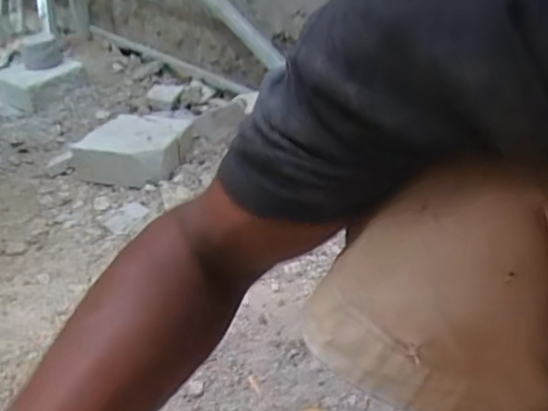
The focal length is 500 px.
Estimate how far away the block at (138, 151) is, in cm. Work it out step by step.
Edges: (70, 148), (186, 153)
True size ≈ 24.5 cm
Apparent size = √((186 - 70)² + (153 - 148)²) = 116 px
Distance from the camera = focal length · true size / apparent size = 500 · 24.5 / 116 = 105.6 cm
